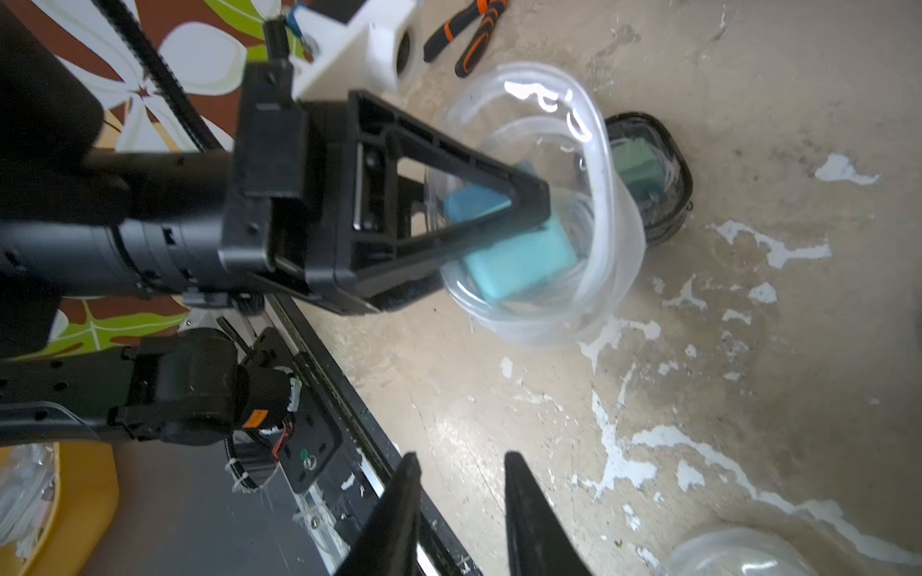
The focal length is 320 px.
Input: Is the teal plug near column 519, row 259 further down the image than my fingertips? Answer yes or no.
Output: No.
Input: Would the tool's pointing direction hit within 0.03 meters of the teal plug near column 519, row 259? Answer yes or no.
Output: No.
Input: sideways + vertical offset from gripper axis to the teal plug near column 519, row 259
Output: 0.023 meters to the right, 0.040 meters up.
